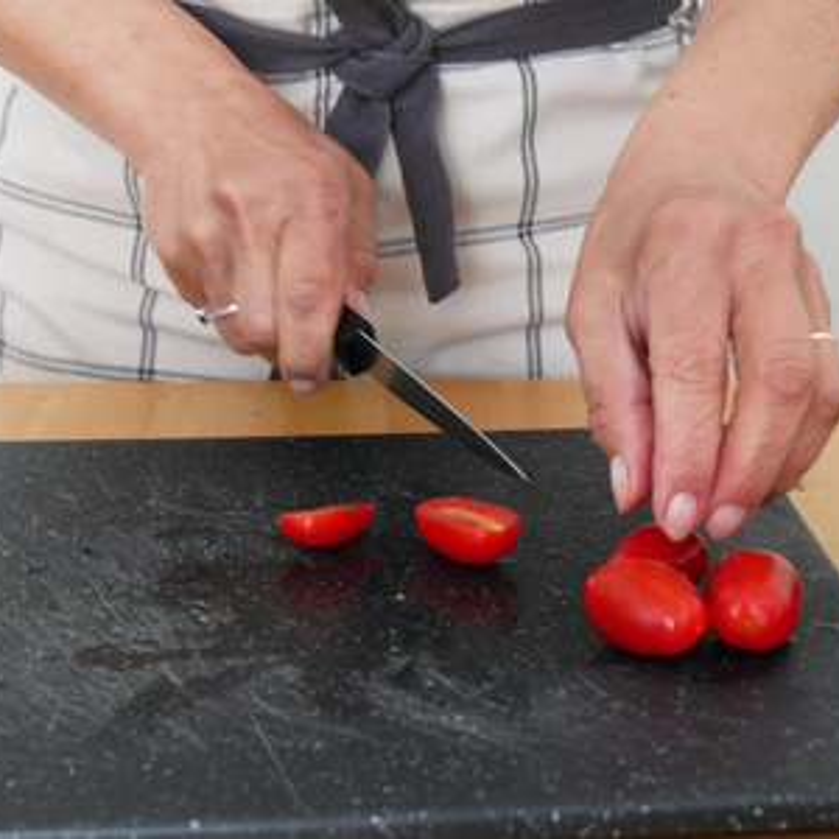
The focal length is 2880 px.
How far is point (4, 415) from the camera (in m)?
1.45
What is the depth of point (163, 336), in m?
1.54
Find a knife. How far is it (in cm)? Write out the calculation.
Position in the image: (412, 390)
Edge pixels: (336, 325), (527, 479)
Size in pixels = √((527 - 336)² + (479 - 325)²) = 245 px
Physical size ≈ 11.0 cm
Depth = focal length · physical size / size in pixels = 2880 · 11.0 / 245 = 129.3 cm
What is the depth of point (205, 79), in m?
1.35
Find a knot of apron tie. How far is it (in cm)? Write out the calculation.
Position in the image: (387, 60)
Edge pixels: (336, 76), (432, 40)
Size in pixels = √((432 - 336)² + (76 - 40)²) = 103 px
Physical size ≈ 5.1 cm
Depth = focal length · physical size / size in pixels = 2880 · 5.1 / 103 = 142.6 cm
